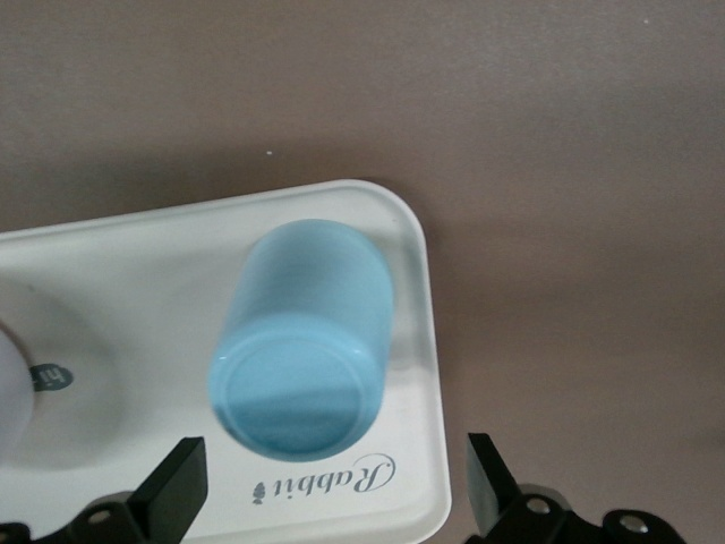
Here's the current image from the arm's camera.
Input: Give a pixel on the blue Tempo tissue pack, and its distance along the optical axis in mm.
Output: There isn't a blue Tempo tissue pack in this view.
Input: The beige tray at (137, 261) is how far from the camera? Report lengths in mm. Tell me briefly.
Output: 207 mm from the camera.
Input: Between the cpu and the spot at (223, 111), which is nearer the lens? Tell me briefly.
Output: I can't see the cpu here.
Input: please estimate depth for the spot at (359, 279)
Report lengths in mm. Tell me briefly.
Output: About 170 mm.
